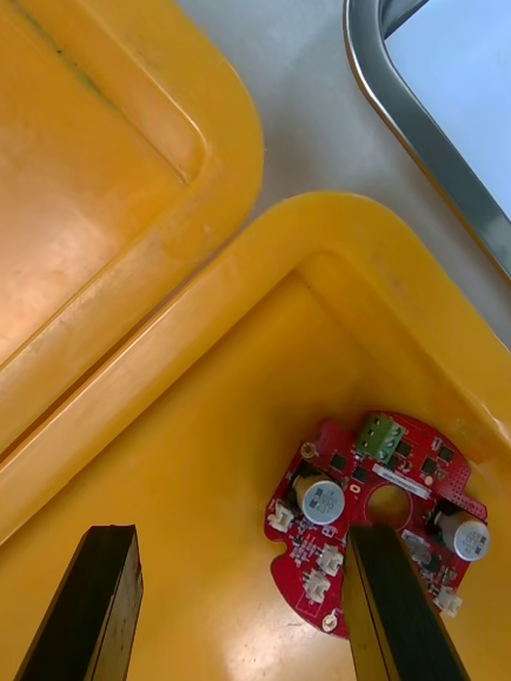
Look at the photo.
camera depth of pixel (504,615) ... 215 millimeters
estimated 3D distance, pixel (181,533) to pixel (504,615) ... 152 millimeters
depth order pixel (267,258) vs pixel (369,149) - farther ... pixel (369,149)
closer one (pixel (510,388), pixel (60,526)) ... pixel (510,388)
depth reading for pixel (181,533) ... 190 millimeters
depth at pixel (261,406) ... 185 millimeters
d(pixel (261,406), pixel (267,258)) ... 87 millimeters
